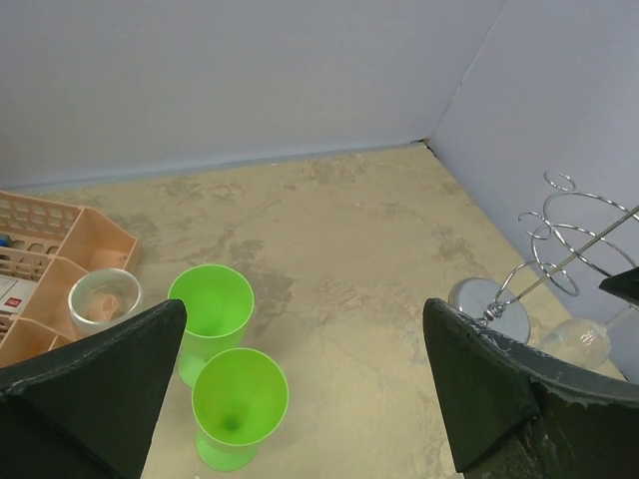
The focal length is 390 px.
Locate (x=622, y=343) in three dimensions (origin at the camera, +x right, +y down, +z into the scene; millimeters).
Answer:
(547, 185, 704)

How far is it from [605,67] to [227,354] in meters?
0.757

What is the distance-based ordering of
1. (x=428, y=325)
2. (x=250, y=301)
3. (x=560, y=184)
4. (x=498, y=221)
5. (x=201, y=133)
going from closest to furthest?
(x=428, y=325), (x=250, y=301), (x=201, y=133), (x=560, y=184), (x=498, y=221)

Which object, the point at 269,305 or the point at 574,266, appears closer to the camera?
the point at 269,305

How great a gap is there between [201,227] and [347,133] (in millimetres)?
404

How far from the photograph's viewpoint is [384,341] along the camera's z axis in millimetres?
593

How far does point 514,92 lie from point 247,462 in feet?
2.705

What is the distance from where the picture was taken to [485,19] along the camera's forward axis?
786 mm

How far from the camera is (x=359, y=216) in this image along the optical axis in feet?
2.461

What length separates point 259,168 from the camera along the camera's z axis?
76.2 cm

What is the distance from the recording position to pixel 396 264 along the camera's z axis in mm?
697

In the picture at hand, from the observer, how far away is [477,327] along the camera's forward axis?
0.111m

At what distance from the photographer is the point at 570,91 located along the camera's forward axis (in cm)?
70.7

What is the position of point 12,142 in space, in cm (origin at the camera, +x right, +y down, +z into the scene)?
(-45.3, -14.6, 55.8)

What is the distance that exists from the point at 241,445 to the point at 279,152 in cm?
60.6

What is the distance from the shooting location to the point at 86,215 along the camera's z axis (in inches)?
19.66
